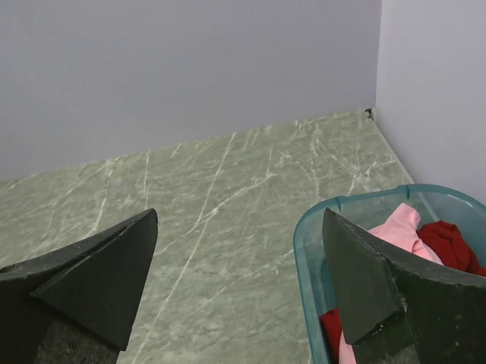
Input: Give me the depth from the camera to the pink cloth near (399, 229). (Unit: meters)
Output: 0.407m.
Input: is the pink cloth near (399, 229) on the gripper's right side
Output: Yes.
